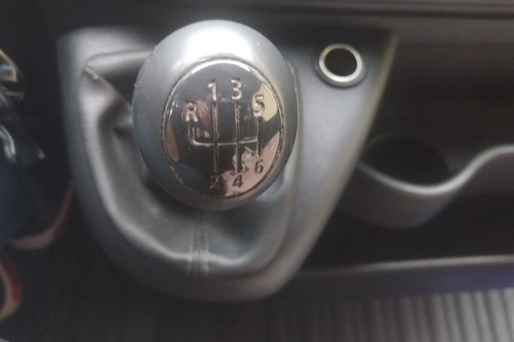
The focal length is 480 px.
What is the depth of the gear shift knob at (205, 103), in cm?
17.1
